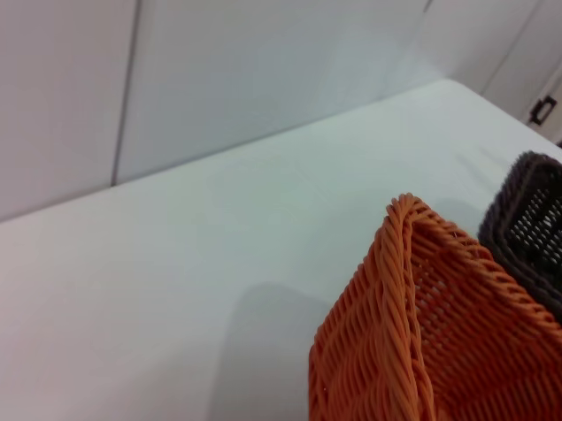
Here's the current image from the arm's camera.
**Question:** Give the depth of the point at 235,342 relative to the camera. Answer in meters. No need to be exact.
**Answer:** 0.38

**Question:** Give the depth of the point at 490,17 relative to the camera. Answer in meters. No need to be exact.
**Answer:** 0.74

**Question:** Give the depth of the point at 149,233 relative to the camera. Answer in meters. No need to be exact.
**Answer:** 0.42

**Question:** Give the depth of the point at 416,124 relative to the camera. Answer in meters. No need to be exact.
**Answer:** 0.73

**Question:** Give the depth of the point at 38,300 relative to the camera. Answer in meters. No need to be exact.
**Answer:** 0.35

**Question:** Give the depth of the point at 528,75 relative to the camera. Answer in meters. No need to be exact.
**Answer:** 1.13

**Question:** Measure the straight-line distance from the point at 490,17 to the point at 235,342. Answer in meters. No need to be exact.
**Answer:** 0.59

